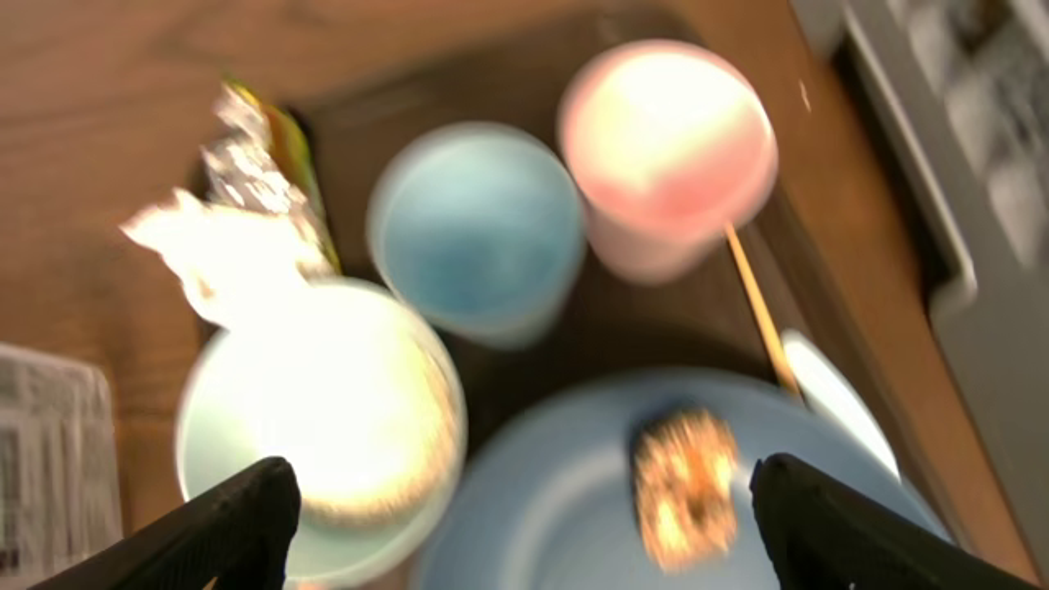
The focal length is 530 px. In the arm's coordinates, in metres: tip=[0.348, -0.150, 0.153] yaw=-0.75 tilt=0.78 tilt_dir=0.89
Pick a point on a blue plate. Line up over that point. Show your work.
Blue plate: at (536, 531)
Going straight down, the gripper lands at: (547, 477)
Error right in the image ~ -0.006 m
Error up in the image ~ -0.023 m
Image right, in the arm's axes = (cos(yaw), sin(yaw)) = (cos(-0.75), sin(-0.75)) = (0.732, -0.682)
Image up, in the arm's axes = (-sin(yaw), cos(yaw)) = (0.682, 0.732)
Move = error right * image right + error up * image up = -0.006 * (0.732, -0.682) + (-0.023) * (0.682, 0.732) = (-0.020, -0.013) m
New position = tip + move = (0.348, -0.150) + (-0.020, -0.013) = (0.328, -0.163) m
Length of the move = sqrt((-0.020)**2 + (-0.013)**2) = 0.024 m
Already lined up (within 0.02 m)? 0.024 >= 0.02, so no
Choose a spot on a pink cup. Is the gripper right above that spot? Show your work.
Pink cup: at (667, 140)
Going straight down, the gripper lands at: (547, 477)
Error right in the image ~ 0.054 m
Error up in the image ~ 0.138 m
Image right, in the arm's axes = (cos(yaw), sin(yaw)) = (cos(-0.75), sin(-0.75)) = (0.732, -0.682)
Image up, in the arm's axes = (-sin(yaw), cos(yaw)) = (0.682, 0.732)
Move = error right * image right + error up * image up = 0.054 * (0.732, -0.682) + 0.138 * (0.682, 0.732) = (0.134, 0.064) m
New position = tip + move = (0.348, -0.150) + (0.134, 0.064) = (0.482, -0.086) m
Length of the move = sqrt(0.134**2 + 0.064**2) = 0.148 m
Lined up (within 0.02 m)? 0.148 >= 0.02, so no
